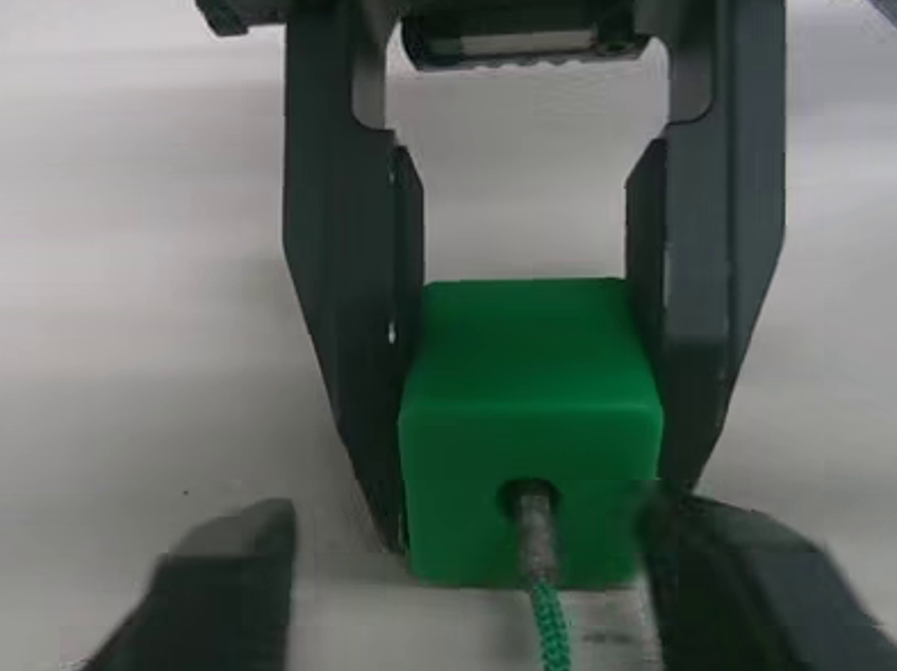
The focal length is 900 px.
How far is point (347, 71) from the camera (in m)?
0.11
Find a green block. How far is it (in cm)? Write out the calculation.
Location: (531, 385)
Endpoints: (399, 434), (659, 434)
Span in the image = 659 - 399 = 260 px
Real span: about 2.8 cm
Depth = focal length * real span / span in the image = 900 * 2.8 / 260 = 9.7 cm
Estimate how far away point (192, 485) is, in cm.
13.4
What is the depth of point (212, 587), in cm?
7.1
